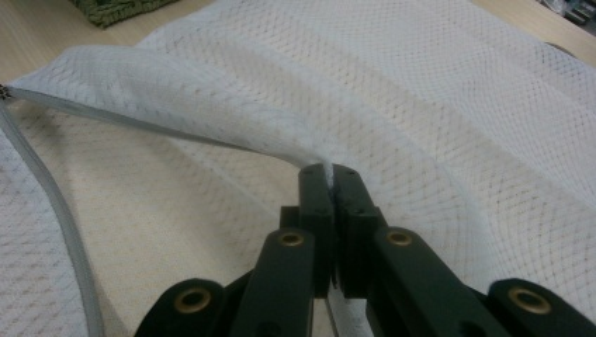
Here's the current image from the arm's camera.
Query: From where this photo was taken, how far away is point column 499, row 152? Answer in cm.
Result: 21.8 cm or so.
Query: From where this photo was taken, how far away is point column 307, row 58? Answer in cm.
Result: 23.5 cm or so.
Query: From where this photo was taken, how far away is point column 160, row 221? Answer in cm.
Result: 16.4 cm or so.
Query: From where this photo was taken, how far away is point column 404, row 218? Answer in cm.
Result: 17.2 cm or so.
